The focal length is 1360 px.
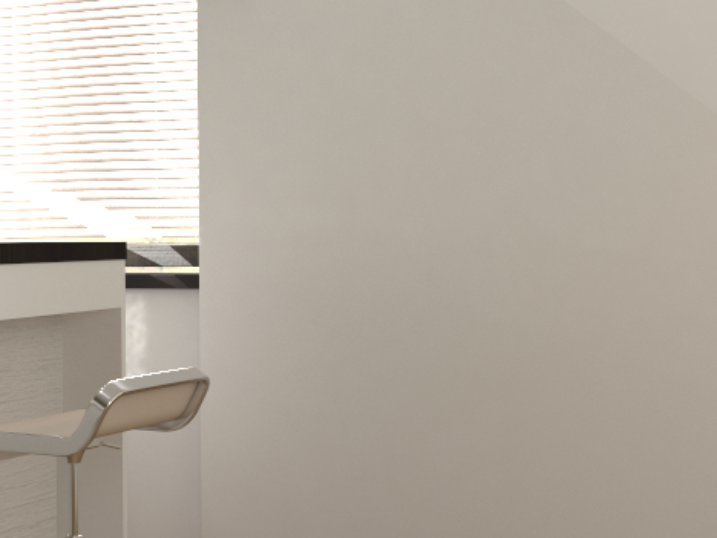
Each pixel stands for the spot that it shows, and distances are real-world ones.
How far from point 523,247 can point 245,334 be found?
3.15 ft

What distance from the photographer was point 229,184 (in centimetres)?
445

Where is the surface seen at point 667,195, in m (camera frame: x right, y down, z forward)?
(0.89, -0.21, 3.99)

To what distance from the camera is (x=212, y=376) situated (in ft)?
14.7

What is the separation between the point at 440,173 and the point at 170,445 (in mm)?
1357

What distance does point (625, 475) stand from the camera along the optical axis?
405 centimetres

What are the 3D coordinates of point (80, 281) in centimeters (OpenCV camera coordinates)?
(-78, 3, 377)

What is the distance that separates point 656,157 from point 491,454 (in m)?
1.02

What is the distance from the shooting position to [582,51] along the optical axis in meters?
4.06

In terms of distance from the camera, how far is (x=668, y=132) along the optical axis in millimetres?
3984

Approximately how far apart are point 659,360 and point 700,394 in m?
0.15

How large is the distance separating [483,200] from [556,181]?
0.75ft

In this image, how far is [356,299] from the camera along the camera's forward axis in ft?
14.2

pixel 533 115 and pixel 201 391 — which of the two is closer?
pixel 201 391

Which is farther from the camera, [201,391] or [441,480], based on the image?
[441,480]

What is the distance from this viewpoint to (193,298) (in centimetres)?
463

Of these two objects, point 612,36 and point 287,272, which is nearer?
point 612,36

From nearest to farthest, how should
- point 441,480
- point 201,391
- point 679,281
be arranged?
point 201,391
point 679,281
point 441,480

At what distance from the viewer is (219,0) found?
4.45 meters

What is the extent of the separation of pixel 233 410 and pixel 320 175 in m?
0.83

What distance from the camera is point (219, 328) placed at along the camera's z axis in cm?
448

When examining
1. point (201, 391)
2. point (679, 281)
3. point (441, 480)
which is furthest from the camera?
point (441, 480)

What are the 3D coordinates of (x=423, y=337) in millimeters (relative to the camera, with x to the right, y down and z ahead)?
(200, 213, 4244)
